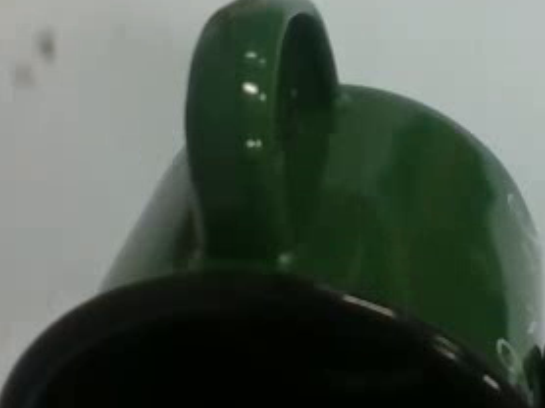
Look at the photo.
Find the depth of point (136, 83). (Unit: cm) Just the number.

37.1

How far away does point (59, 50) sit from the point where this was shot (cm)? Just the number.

37.5

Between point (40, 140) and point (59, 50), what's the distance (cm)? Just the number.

3.0

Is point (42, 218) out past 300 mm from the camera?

Yes.

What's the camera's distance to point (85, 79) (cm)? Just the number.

37.2

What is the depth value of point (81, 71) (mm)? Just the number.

373

